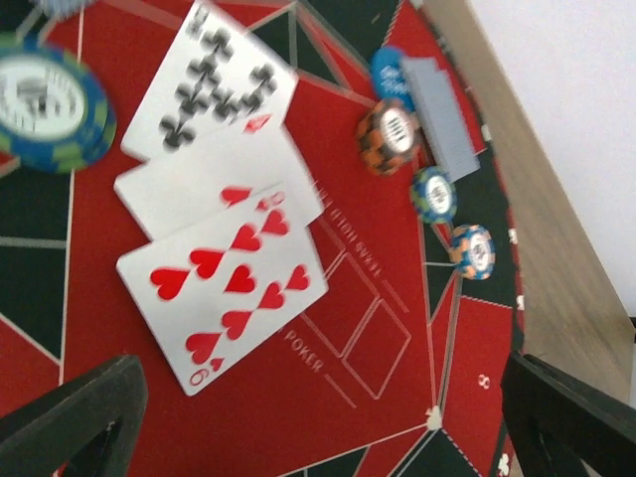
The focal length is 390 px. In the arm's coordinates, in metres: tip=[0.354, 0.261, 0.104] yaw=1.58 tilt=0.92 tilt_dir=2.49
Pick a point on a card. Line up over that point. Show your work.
Card: pixel (215, 287)
Where the gripper would land: (197, 359)
Error right in the picture ~ 0.004 m
Error up in the picture ~ 0.029 m
Picture right, in the arm's axes = (cos(yaw), sin(yaw)) = (cos(1.58), sin(1.58)) = (-0.009, 1.000)
Picture up, in the arm's axes = (-sin(yaw), cos(yaw)) = (-1.000, -0.009)
Move = error right * picture right + error up * picture up = 0.004 * (-0.009, 1.000) + 0.029 * (-1.000, -0.009) = (-0.029, 0.004) m
New position = tip + move = (0.354, 0.261) + (-0.029, 0.004) = (0.325, 0.265) m
Distance to move = sqrt((-0.029)**2 + 0.004**2) = 0.029 m
Already lined up (within 0.02 m)? 0.029 >= 0.02, so no
